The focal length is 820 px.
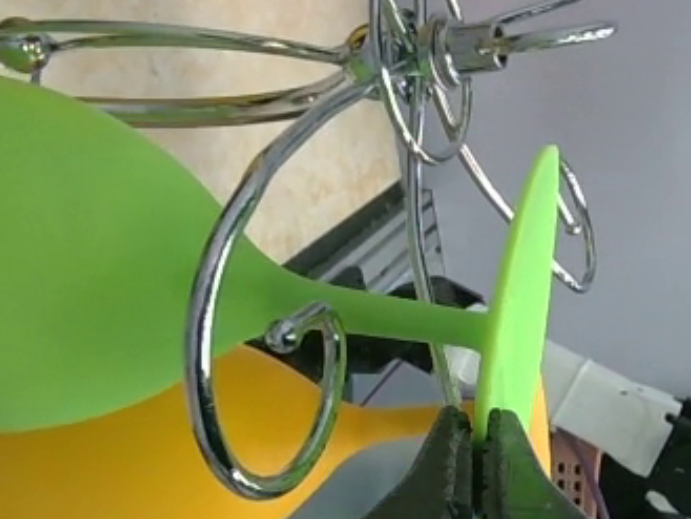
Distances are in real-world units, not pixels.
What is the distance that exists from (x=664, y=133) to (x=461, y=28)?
71.2cm

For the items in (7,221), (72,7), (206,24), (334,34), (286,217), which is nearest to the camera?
(7,221)

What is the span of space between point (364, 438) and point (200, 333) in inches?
3.81

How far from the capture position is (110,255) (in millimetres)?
164

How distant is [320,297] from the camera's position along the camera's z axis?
16.7 cm

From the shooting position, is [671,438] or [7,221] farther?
[671,438]

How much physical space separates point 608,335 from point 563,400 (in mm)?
367

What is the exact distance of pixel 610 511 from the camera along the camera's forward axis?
1.070 metres

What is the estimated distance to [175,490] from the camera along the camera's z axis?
25.5cm

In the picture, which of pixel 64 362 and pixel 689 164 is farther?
pixel 689 164

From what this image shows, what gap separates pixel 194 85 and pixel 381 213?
0.315m

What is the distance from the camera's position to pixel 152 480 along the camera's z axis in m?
0.256

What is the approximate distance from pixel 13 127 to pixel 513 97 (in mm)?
792

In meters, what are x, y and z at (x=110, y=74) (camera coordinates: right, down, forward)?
(-0.148, -0.118, 0.568)

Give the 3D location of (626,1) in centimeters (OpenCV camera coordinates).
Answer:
(28.4, -26.2, 81.6)

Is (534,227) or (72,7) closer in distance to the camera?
(534,227)

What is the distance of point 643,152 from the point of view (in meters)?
0.861

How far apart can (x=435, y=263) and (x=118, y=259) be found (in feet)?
2.848

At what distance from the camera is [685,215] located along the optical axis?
0.862 metres

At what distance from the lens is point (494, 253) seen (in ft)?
3.262

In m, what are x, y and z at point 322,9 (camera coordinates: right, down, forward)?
(-0.019, -0.234, 0.805)

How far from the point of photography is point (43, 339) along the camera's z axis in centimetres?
16.4

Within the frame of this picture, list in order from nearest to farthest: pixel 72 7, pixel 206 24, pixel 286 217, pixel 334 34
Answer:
pixel 72 7
pixel 206 24
pixel 286 217
pixel 334 34
